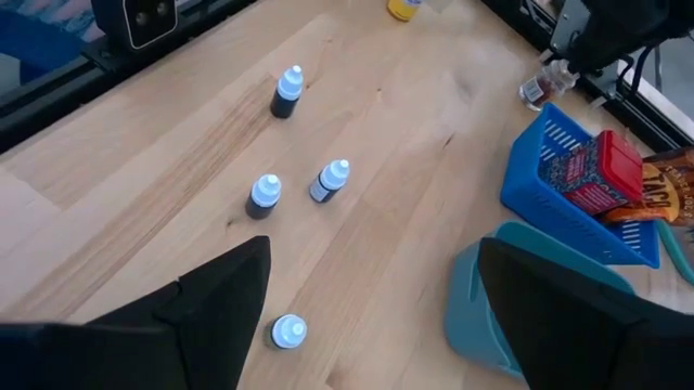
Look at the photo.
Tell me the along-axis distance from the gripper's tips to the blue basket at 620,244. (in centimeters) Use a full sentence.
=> Projected onto the approach axis, the distance from the fingertips to the blue basket at 620,244 comes to 17.7 centimeters.
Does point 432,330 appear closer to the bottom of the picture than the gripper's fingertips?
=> Yes.
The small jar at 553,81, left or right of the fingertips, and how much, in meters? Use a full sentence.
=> The side offset from the fingertips to the small jar at 553,81 works out to 0.236 meters to the right.
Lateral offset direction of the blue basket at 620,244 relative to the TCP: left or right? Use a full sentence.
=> Compared with the jaws, the blue basket at 620,244 is off to the right.
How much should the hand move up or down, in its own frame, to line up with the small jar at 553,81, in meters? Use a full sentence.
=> In the gripper's frame, the vertical correction needed to align with the small jar at 553,81 is 0.033 meters up.
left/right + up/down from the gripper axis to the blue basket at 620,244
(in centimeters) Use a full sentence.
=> To center the blue basket at 620,244 on the tool axis, the gripper moves 23.2 centimeters to the right and 9.5 centimeters down.
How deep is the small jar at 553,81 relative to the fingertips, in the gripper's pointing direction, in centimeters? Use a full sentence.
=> The forward distance from the fingertips along the tool axis to the small jar at 553,81 is 34.0 centimeters.
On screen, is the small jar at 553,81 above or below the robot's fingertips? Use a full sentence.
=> In the image, the small jar at 553,81 is above the robot's fingertips.
